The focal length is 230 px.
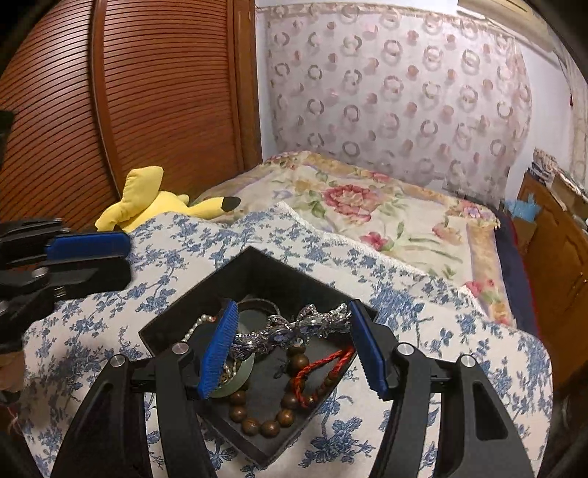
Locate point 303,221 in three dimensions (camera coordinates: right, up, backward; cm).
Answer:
(3.6, 9.2, -76.6)

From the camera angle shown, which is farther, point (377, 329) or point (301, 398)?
point (301, 398)

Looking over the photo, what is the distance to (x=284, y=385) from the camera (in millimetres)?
157

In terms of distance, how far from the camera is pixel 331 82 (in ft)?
4.856

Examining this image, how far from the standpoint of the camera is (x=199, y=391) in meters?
0.059

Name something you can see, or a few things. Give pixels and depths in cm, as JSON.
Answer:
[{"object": "blue-floral cloth", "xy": [441, 342], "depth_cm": 17.4}]

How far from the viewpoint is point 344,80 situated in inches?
56.06

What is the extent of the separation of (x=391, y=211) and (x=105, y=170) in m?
1.143

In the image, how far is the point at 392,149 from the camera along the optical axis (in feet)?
5.262

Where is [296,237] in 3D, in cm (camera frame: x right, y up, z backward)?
(1.1, 3.1, -64.0)

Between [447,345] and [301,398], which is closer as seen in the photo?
[301,398]

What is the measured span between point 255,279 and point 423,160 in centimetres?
186.6

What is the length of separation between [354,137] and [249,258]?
73.15 inches

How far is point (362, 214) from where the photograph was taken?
0.866m

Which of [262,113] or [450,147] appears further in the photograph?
[262,113]

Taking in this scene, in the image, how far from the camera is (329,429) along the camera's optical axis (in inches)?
5.04

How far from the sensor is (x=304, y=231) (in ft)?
2.214

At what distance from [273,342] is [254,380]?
0.087m
